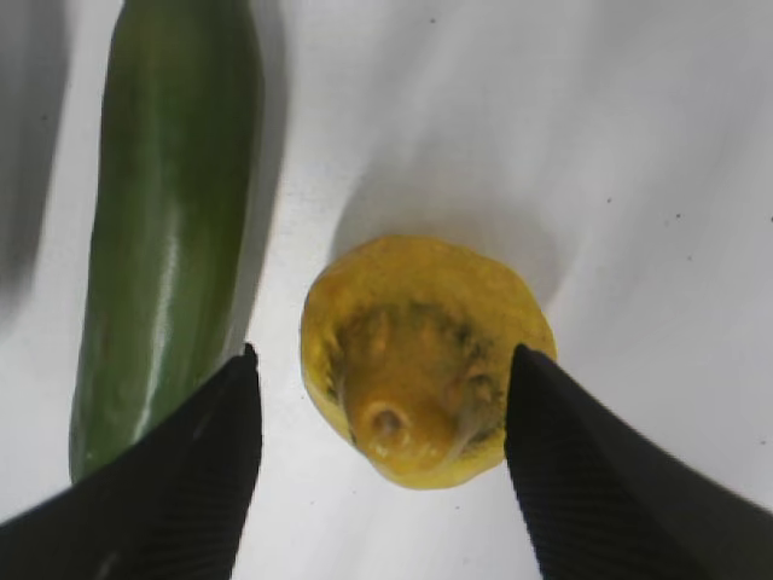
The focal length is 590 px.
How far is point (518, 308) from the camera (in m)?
0.144
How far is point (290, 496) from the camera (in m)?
0.228
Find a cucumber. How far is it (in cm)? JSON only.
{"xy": [184, 85], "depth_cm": 14.2}
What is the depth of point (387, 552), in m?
0.235
